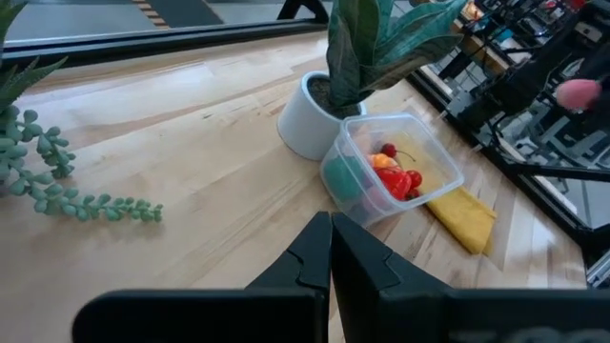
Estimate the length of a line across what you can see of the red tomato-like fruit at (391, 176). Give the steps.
Physical span ~ 4.2 cm
Edge pixels: (382, 167), (407, 192)
Span in the image = sqrt((407 - 382)**2 + (192 - 167)**2) = 35 px
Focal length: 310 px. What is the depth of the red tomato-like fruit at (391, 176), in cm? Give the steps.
Distance from the camera = focal length * physical span / span in the image = 310 * 4.2 / 35 = 37.2 cm
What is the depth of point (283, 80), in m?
0.48
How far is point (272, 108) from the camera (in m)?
0.43
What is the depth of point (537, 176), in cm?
73.9
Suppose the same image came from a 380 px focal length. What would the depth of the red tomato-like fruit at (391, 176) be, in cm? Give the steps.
Distance from the camera = focal length * physical span / span in the image = 380 * 4.2 / 35 = 45.6 cm
